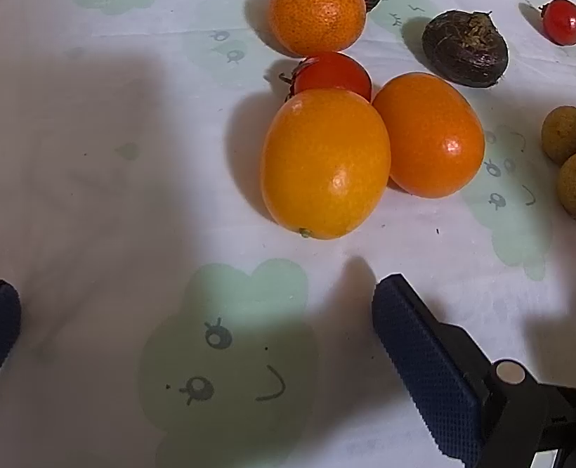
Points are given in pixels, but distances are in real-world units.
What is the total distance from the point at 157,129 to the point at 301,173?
0.198 feet

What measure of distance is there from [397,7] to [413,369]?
0.587ft

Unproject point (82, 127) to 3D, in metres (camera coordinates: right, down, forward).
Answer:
(-0.070, -0.036, 0.133)

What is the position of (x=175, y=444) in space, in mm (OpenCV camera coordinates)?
(-25, 54, 97)

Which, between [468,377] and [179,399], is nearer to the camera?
[468,377]

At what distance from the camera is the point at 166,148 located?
13.5cm

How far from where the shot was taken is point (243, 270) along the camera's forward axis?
121 millimetres

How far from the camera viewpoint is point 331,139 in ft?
0.349

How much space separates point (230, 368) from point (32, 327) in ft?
0.180

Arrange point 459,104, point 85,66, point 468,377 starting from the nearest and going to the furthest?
point 468,377, point 459,104, point 85,66

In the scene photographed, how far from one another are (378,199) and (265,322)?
0.044m

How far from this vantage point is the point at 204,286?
11.7 centimetres

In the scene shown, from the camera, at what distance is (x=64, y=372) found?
0.099 meters

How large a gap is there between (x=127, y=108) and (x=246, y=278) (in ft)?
0.246

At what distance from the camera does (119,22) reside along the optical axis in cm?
16.1

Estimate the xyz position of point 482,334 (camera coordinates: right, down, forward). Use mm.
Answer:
(62, 33, 124)

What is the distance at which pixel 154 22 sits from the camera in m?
0.163

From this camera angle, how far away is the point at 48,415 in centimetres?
9.2

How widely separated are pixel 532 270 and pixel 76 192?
0.157 meters

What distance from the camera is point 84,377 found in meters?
0.099

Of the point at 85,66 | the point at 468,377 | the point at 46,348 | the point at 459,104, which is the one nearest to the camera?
the point at 468,377

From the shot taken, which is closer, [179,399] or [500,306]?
[179,399]
